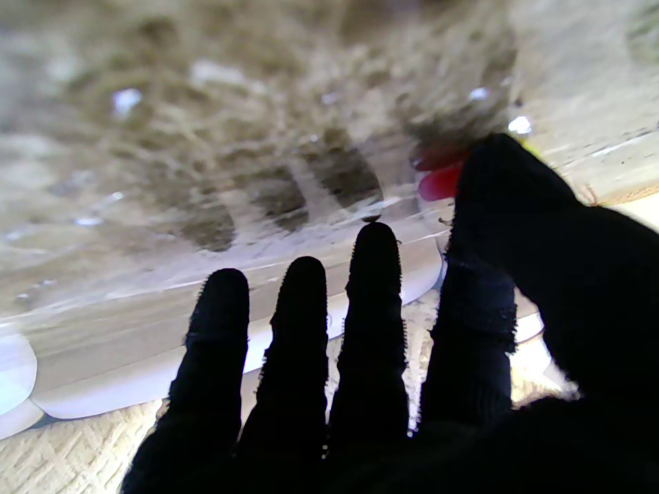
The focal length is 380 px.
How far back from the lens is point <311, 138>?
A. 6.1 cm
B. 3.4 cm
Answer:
A
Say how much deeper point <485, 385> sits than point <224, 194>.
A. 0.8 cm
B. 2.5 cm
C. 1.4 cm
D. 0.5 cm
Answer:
B
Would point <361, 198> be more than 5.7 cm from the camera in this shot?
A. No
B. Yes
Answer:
B
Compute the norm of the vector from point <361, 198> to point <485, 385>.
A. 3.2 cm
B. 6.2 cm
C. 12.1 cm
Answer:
B
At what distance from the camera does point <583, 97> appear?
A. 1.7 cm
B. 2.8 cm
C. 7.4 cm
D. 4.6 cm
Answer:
C
